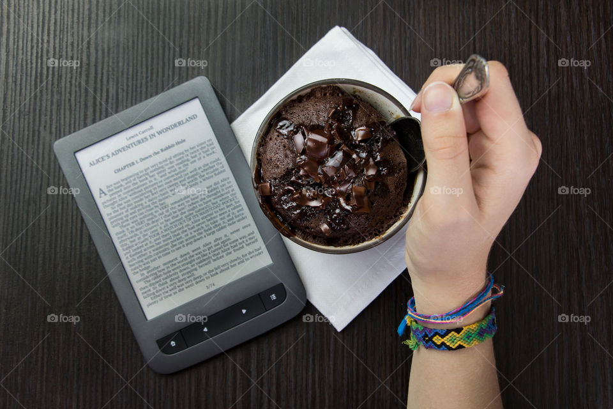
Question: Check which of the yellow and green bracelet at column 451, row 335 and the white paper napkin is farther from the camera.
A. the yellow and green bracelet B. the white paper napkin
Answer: B.

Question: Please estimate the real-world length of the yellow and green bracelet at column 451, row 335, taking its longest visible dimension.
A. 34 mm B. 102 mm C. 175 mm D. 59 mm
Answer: D.

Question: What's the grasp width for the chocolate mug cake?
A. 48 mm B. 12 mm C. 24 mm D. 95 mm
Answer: D.

